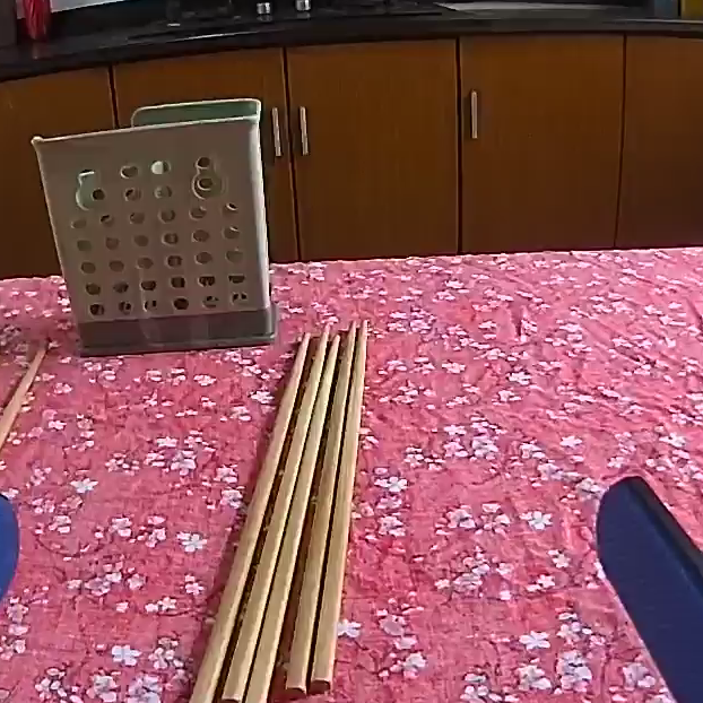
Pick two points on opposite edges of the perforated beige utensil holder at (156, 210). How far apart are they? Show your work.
Physical size ≈ 12.8 cm
Opposite edges: (54, 235), (265, 220)
Size in the image = √((265 - 54)² + (235 - 220)²) = 212 px
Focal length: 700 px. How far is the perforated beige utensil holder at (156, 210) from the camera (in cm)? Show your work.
Distance = focal length · physical size / size in the image = 700 · 12.8 / 212 = 42.3 cm
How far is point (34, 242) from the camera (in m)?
1.556
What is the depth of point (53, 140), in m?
0.369
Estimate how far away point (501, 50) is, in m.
1.438
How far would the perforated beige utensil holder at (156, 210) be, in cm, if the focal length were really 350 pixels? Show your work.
Distance = focal length · physical size / size in the image = 350 · 12.8 / 212 = 21.1 cm
